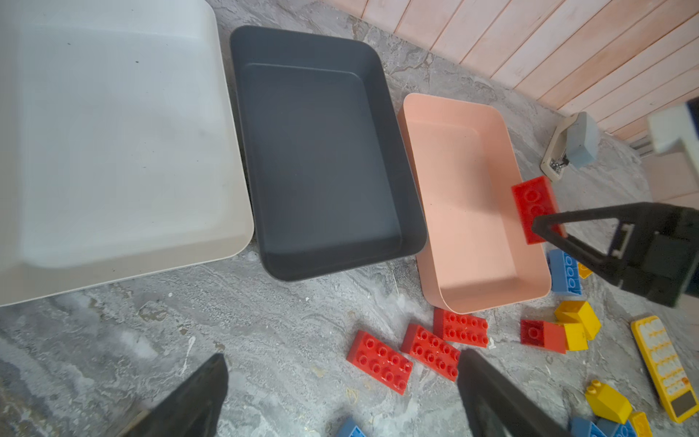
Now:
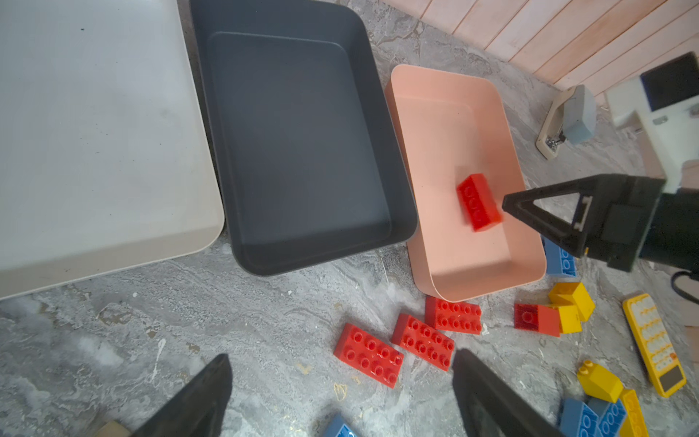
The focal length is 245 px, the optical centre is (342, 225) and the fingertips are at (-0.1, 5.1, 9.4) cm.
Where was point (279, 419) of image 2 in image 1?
[294, 418]
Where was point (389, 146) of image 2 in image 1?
[401, 167]
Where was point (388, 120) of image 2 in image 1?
[400, 143]
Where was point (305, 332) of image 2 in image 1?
[321, 337]
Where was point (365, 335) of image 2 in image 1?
[376, 342]
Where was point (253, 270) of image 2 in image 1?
[276, 276]
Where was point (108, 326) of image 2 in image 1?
[146, 322]
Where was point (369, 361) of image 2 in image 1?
[380, 367]
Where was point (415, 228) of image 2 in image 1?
[425, 243]
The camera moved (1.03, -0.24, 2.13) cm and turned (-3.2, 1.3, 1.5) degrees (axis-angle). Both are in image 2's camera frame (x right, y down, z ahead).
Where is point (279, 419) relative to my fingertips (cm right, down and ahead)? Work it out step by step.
In image 1: (294, 418)
Lens distortion: small
With the camera's turn undone = (294, 418) rotated by (3.2, -1.3, -1.5) degrees = (295, 399)
Parallax in y = 399 - 419 = -20 px
Pixels from centre = 399 - 225 = 174 px
Depth = (focal length * move down - pixels from centre * move ahead) / parallax = (245 * (-0.24) - 174 * 2.13) / (-20) = (-58.8 - 370.62) / (-20) = -429.42 / (-20) = 21.5 cm
Right of the camera: about -5.6 cm
Down from the camera: about 15.9 cm
Offset = (right, down, depth) - fingertips = (-5.6, 15.9, 21.5) - (-0.1, 5.1, 9.4) = (-5.5, 10.8, 12.1) cm
Between the fingers? no
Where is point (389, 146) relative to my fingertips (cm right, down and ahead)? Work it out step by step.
In image 1: (401, 167)
Lens distortion: small
With the camera's turn undone = (401, 167) rotated by (3.2, -1.3, -1.5) degrees = (394, 151)
Parallax in x = 394 - 389 = 5 px, too small to triangulate
Depth by eye: about 28.5 cm
Right of the camera: about 5.4 cm
Down from the camera: about -8.6 cm
Offset = (right, down, depth) - fingertips = (5.4, -8.6, 28.5) - (-0.1, 5.1, 9.4) = (5.5, -13.7, 19.1) cm
Between the fingers? no
